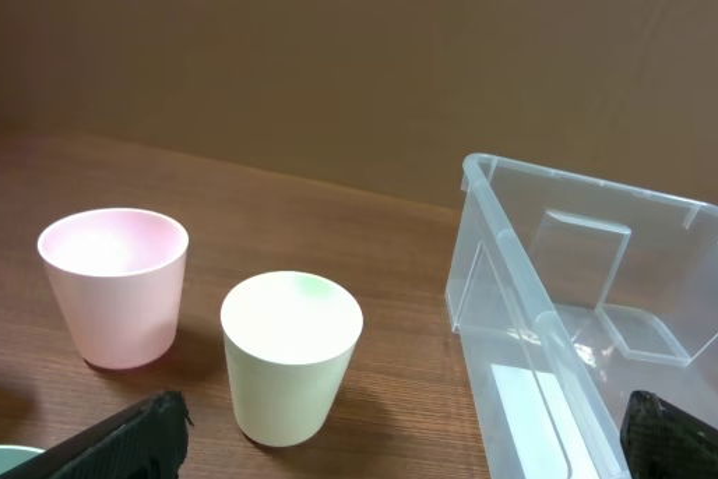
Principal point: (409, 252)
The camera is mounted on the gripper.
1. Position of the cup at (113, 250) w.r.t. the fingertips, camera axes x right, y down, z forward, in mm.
[-195, -35, 206]
